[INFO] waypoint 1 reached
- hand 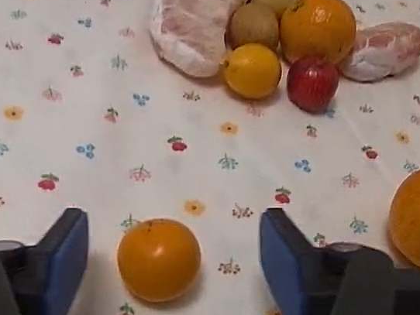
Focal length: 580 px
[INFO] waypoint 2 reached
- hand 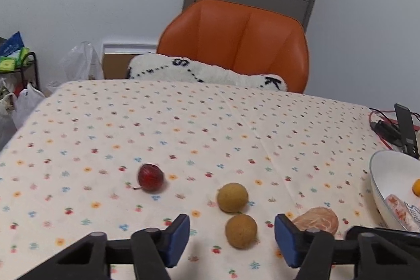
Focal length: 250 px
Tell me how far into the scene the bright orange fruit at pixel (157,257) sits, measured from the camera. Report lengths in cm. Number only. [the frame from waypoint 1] 16.3
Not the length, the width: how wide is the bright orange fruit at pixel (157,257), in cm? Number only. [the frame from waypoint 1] 2.5
